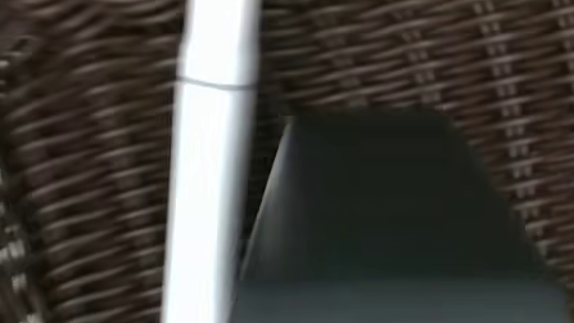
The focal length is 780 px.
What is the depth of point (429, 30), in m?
0.222
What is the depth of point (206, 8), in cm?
19.0
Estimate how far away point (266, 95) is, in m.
0.225
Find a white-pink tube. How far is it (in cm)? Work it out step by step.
Pixel: (207, 236)
Opposite edges: (167, 218), (240, 224)
Size in the image = √((240 − 167)² + (224 − 218)²) = 73 px
Real size ≈ 1.9 cm
Distance = focal length × real size / size in the image = 780 × 1.9 / 73 = 20.3 cm
